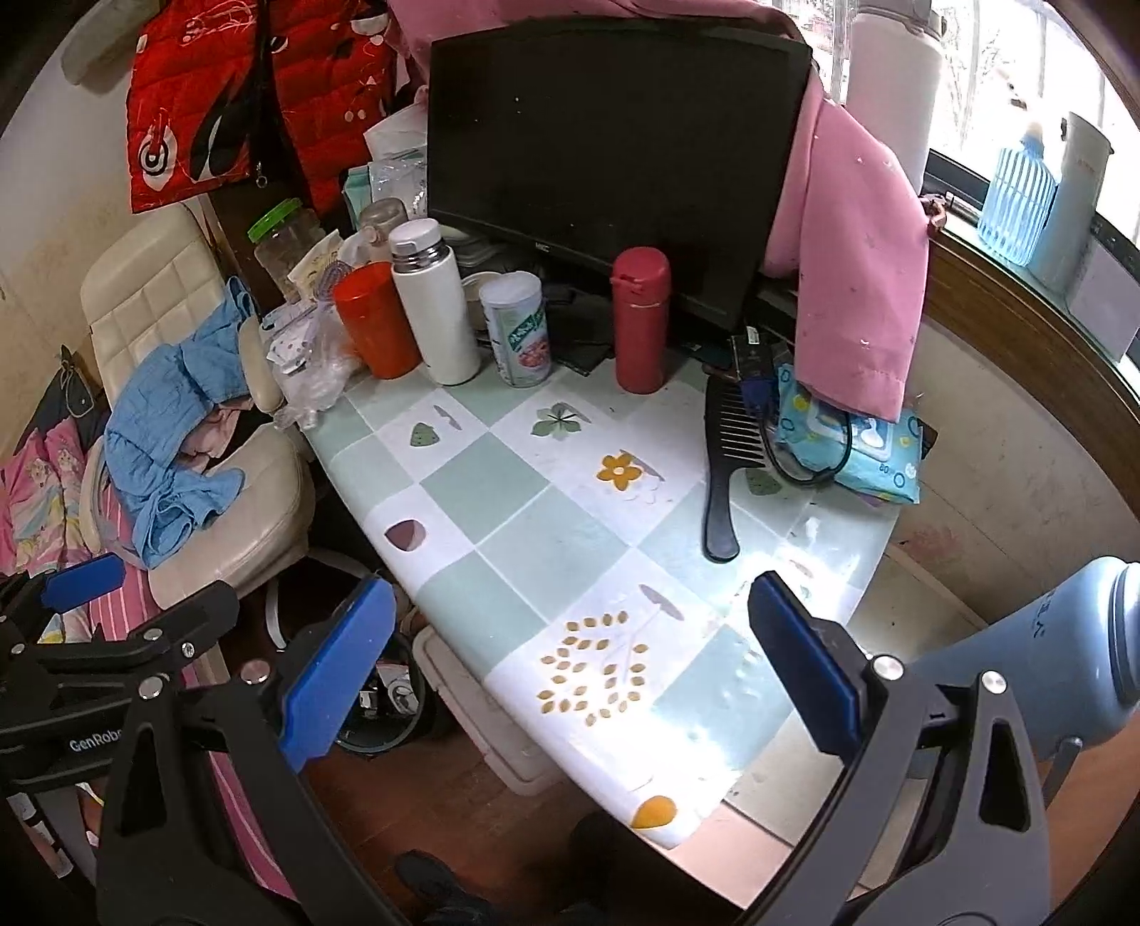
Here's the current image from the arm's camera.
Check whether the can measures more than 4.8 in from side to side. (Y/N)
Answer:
N
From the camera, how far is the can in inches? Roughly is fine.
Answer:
16 in
